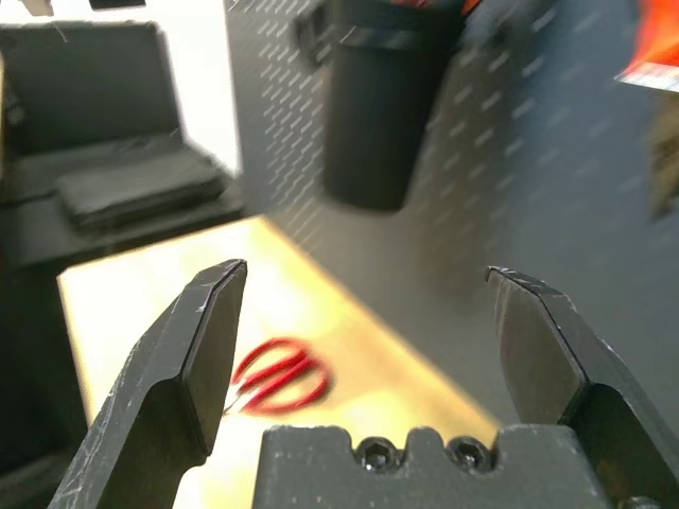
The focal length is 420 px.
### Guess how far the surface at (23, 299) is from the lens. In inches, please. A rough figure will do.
29 inches, roughly.

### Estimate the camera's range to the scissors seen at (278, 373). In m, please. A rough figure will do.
0.41 meters.

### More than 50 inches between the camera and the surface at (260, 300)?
no

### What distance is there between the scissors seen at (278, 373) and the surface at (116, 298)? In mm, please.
About 238 millimeters apart.

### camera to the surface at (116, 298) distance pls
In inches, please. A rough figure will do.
Roughly 20 inches.

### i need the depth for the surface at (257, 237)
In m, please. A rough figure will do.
It's 0.63 meters away.

